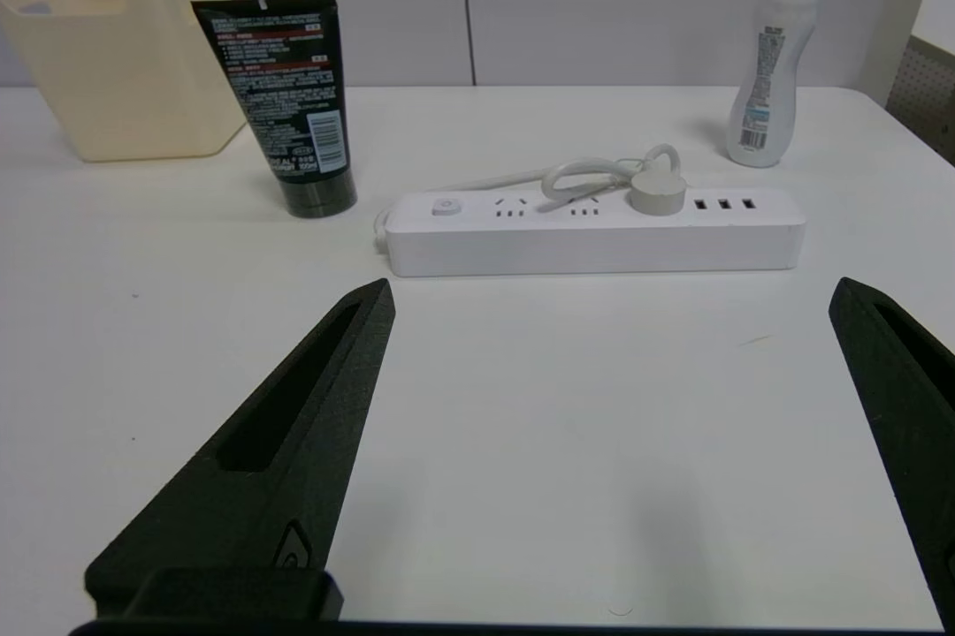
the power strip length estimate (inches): 9.4
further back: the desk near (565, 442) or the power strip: power strip
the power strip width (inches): 2.8
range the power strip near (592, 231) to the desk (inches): 4.9
